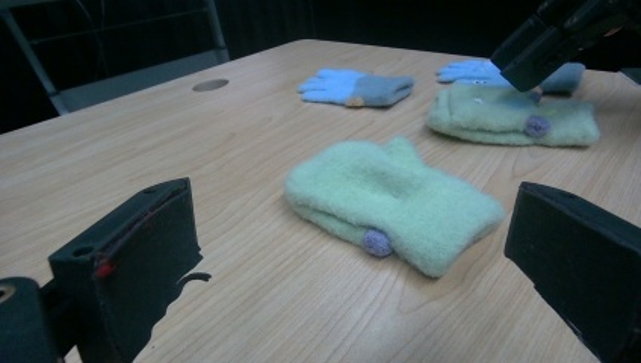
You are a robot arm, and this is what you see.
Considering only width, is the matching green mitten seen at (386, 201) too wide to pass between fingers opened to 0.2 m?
nope
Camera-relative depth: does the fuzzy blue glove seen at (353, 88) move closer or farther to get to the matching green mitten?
closer
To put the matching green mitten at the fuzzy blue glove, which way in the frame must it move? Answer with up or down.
up
